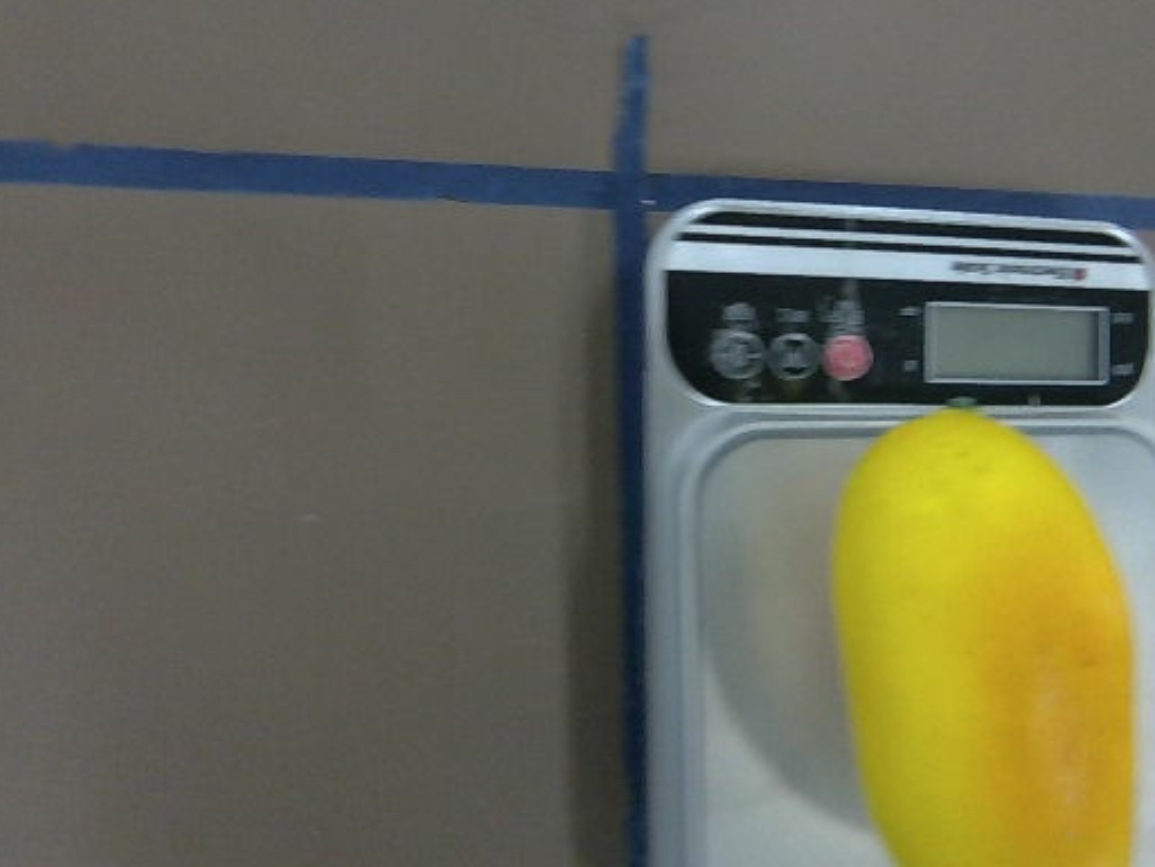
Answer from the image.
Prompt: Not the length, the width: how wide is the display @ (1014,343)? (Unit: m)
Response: ~0.022 m.

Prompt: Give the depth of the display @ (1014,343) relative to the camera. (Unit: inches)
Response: ~11.2 in.

